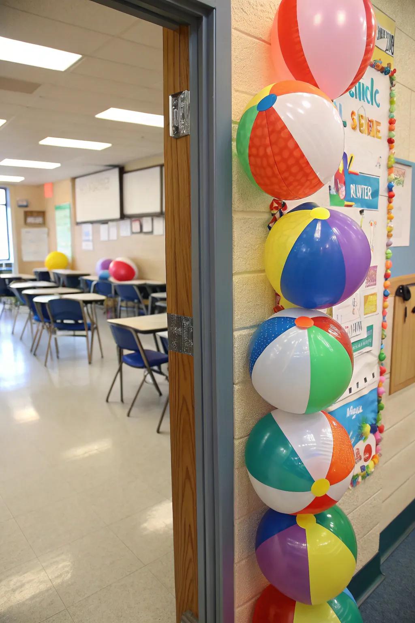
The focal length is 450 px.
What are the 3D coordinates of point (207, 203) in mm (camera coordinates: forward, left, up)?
(1258, 1, 300)

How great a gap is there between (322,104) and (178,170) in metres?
0.46

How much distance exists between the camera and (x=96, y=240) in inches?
394

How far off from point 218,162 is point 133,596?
1.84 metres

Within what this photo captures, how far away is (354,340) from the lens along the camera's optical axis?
5.74 ft

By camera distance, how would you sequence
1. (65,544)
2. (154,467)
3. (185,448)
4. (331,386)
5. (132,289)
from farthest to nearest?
(132,289) → (154,467) → (65,544) → (185,448) → (331,386)

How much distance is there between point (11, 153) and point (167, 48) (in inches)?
281

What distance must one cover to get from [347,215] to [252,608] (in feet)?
4.64

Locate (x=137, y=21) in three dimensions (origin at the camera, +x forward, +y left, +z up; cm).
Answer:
(288, 44, 185)

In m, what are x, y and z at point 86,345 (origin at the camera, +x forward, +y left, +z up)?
(5.71, 1.52, -0.43)

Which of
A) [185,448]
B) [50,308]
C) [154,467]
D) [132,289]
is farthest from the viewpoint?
[132,289]

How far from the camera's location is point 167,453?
3.23m

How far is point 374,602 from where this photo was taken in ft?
6.48

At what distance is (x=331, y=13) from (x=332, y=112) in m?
0.27

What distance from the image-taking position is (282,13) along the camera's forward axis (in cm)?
124

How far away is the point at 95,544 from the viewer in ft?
7.50

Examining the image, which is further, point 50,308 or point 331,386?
point 50,308

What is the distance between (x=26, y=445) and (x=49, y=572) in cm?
144

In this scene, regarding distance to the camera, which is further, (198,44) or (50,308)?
(50,308)

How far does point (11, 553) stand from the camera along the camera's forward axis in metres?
2.22

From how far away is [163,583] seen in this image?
204 centimetres

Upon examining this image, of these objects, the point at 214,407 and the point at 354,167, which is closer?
the point at 214,407

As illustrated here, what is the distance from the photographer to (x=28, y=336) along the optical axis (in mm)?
7160
